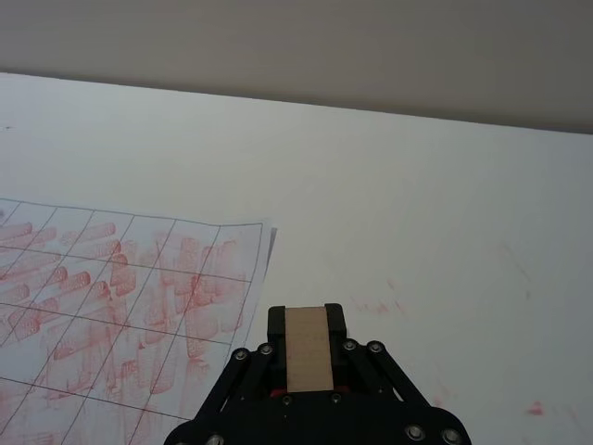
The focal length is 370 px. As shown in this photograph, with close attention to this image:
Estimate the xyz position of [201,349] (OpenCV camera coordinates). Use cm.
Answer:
(-5.1, 6.8, 19.3)

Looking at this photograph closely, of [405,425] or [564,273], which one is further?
[564,273]

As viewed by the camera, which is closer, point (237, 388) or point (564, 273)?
point (237, 388)

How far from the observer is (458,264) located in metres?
0.217

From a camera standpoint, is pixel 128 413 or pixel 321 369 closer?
pixel 321 369

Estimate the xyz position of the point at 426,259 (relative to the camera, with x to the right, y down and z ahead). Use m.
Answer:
(0.078, 0.022, 0.221)

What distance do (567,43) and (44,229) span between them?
0.371m

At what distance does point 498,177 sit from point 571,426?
0.153 m

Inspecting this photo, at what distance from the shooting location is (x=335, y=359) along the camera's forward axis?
0.140 metres

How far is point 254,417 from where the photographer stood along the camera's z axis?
103mm

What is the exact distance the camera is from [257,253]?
0.749 feet

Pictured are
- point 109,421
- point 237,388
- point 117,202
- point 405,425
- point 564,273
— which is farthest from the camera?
point 117,202

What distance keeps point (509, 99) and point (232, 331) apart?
25.9 centimetres

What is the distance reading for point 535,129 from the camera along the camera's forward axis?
0.275 meters

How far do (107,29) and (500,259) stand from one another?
1.175 feet

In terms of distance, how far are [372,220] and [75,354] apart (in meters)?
0.189

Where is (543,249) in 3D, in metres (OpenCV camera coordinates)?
(0.149, 0.017, 0.220)

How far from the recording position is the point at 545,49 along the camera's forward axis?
0.793ft

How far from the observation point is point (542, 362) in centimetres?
18.3

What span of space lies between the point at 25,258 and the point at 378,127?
0.265 m

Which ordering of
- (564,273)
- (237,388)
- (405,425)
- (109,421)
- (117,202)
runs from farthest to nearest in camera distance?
1. (117,202)
2. (564,273)
3. (109,421)
4. (237,388)
5. (405,425)

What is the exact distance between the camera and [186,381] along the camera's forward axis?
0.599 feet

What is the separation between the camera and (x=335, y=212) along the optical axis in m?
0.244
